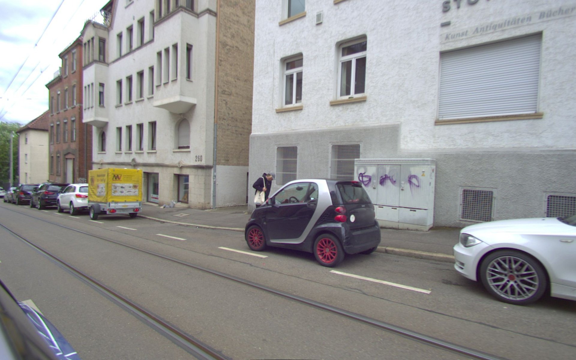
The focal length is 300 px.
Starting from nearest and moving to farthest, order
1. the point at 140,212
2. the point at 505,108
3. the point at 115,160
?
the point at 505,108
the point at 140,212
the point at 115,160

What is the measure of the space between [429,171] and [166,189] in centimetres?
1384

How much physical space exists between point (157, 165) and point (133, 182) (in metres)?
4.45

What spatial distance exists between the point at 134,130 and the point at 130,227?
11.0 meters

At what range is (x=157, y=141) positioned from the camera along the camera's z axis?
17386 millimetres

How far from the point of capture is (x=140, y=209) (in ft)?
43.5

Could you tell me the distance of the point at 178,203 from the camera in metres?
16.3

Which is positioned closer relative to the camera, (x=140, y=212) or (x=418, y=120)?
(x=418, y=120)

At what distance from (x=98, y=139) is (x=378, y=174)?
77.8 feet

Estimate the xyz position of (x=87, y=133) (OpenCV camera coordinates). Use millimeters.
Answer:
(-18113, -4105, 27673)

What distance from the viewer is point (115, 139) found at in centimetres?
2160

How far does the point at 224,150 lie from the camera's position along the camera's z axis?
597 inches

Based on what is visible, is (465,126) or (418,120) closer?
(465,126)

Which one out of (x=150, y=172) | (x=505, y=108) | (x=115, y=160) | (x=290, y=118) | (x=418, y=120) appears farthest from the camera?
(x=115, y=160)

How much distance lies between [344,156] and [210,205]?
7.77 metres

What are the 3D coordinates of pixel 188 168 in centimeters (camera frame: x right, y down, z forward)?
(-480, -51, 1520)

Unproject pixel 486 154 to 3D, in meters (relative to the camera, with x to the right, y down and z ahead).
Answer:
(4.65, -0.55, 6.87)

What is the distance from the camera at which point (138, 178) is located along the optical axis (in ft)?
43.2

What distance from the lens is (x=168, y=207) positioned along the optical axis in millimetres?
16293

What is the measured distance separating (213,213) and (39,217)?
355 inches

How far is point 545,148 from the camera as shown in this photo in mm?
6213

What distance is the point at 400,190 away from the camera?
7625 mm

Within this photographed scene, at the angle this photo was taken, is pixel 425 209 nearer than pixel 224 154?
Yes
